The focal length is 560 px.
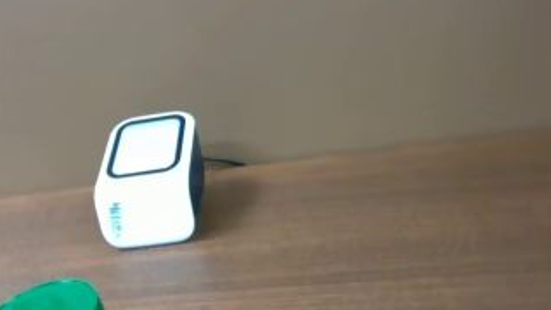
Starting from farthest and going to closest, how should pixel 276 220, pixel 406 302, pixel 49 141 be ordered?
pixel 49 141
pixel 276 220
pixel 406 302

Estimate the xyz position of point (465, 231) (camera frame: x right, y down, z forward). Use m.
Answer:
(0.152, 0.061, 0.450)

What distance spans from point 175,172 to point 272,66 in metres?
0.17

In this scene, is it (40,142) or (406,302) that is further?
(40,142)

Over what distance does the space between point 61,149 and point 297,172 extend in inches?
11.06

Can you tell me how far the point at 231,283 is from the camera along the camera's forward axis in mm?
438

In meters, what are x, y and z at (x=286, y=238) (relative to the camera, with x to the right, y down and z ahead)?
(0.010, 0.073, 0.487)

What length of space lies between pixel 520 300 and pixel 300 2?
34.6cm

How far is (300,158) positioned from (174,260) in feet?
0.69

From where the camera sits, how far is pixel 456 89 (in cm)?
59.1

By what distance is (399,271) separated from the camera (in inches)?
16.41

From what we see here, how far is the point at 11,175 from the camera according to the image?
2.219 ft

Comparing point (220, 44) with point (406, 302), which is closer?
point (406, 302)

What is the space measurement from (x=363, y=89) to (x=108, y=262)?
1.017 feet

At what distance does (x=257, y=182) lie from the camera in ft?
1.96

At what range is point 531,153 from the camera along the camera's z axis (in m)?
0.55

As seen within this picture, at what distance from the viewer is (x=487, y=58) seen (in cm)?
57.5

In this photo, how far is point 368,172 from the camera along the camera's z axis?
1.880 ft

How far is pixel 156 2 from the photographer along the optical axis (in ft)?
1.90

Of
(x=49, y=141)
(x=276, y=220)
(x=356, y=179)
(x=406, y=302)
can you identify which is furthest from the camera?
(x=49, y=141)

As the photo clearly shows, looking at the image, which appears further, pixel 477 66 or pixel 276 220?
pixel 477 66

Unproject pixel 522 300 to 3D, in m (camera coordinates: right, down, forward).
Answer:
(0.161, 0.095, 0.366)

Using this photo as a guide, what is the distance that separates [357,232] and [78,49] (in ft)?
1.17
